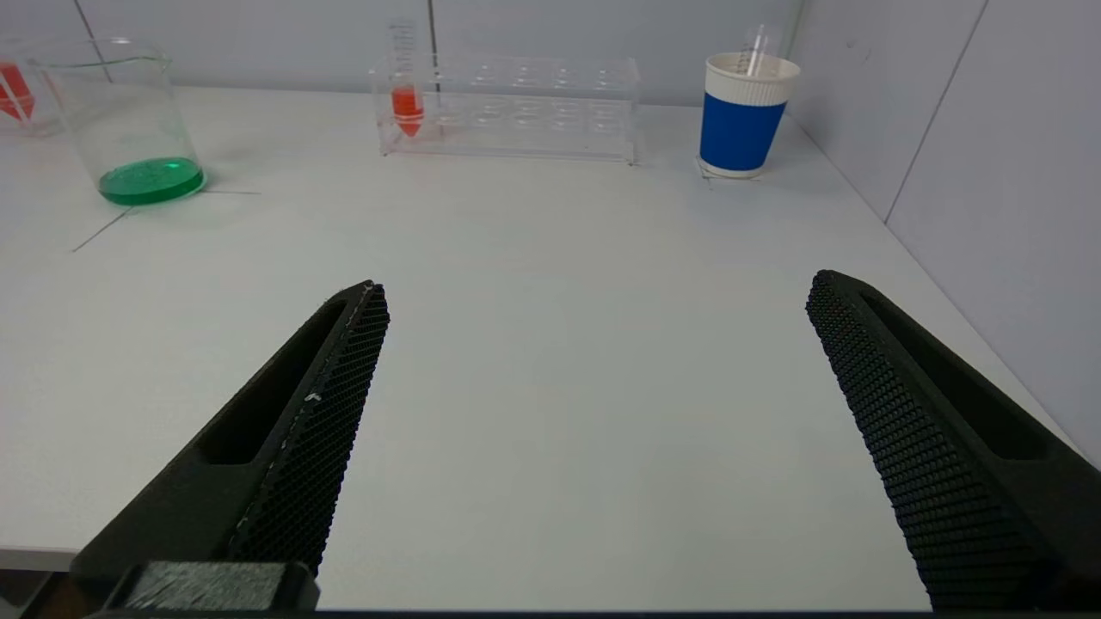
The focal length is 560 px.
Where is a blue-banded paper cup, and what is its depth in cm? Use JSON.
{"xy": [743, 97], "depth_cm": 45.3}
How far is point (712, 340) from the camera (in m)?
0.328
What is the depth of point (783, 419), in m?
0.283
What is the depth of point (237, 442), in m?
0.084
